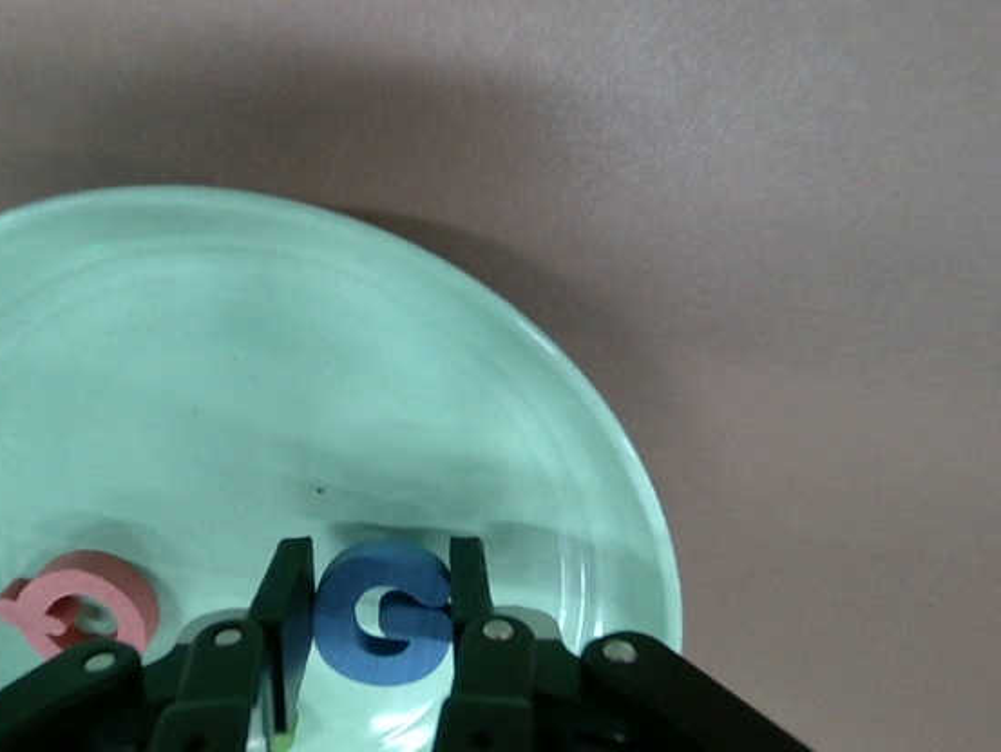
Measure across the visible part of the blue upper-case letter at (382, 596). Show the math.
Real size ≈ 3.3 cm
Opposite edges: (382, 540), (382, 685)
Apparent size = 685 - 540 = 145 px
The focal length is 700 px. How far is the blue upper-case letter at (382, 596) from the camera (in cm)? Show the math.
Depth = focal length * real size / apparent size = 700 * 3.3 / 145 = 15.9 cm
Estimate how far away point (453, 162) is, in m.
0.143
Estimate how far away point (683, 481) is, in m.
0.160
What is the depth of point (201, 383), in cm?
15.5
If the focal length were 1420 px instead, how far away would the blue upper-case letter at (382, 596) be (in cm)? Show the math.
Depth = focal length * real size / apparent size = 1420 * 3.3 / 145 = 32.3 cm
